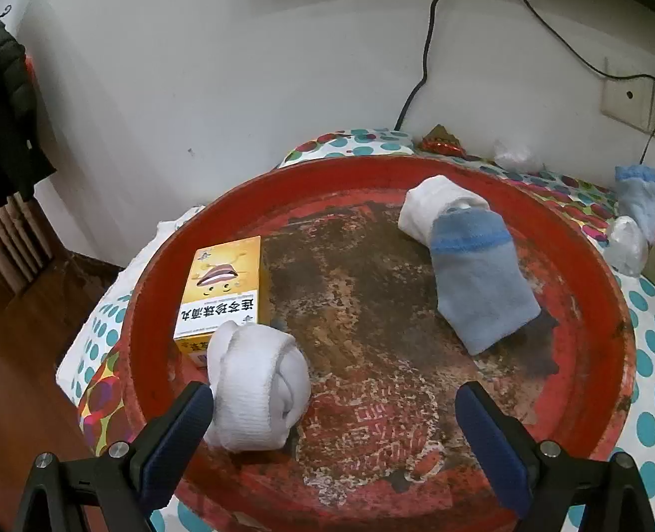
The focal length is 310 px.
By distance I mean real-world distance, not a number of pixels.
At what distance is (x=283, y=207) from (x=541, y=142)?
0.358 meters

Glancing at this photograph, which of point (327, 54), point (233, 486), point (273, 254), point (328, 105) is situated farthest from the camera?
point (328, 105)

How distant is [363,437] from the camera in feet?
0.424

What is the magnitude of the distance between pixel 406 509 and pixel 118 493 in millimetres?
113

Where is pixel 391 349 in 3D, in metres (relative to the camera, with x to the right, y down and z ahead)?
(0.036, 0.047, 0.167)

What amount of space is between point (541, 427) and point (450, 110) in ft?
1.299

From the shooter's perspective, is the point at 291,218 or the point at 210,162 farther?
the point at 210,162

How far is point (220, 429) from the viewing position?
10.5cm

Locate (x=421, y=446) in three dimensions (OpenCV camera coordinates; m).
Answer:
(0.044, 0.084, 0.121)

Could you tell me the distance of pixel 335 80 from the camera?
401 millimetres

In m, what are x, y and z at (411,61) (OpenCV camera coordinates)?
(0.110, -0.283, 0.341)

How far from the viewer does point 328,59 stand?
382 mm

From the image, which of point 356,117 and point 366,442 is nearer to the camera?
point 366,442

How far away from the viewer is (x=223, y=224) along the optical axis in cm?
26.4

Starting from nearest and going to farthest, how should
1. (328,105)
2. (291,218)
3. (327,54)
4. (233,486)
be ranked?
(233,486) < (291,218) < (327,54) < (328,105)

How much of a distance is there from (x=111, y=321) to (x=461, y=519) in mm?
454

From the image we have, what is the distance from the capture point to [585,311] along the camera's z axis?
6.11 inches

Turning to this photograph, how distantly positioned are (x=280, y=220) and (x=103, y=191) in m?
0.981

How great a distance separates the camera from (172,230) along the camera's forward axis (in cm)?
60.3

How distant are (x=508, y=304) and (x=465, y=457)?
3.16 inches

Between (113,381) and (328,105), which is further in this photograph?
(328,105)

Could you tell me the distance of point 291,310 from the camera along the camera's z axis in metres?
0.199

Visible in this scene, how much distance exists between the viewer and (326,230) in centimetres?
26.6
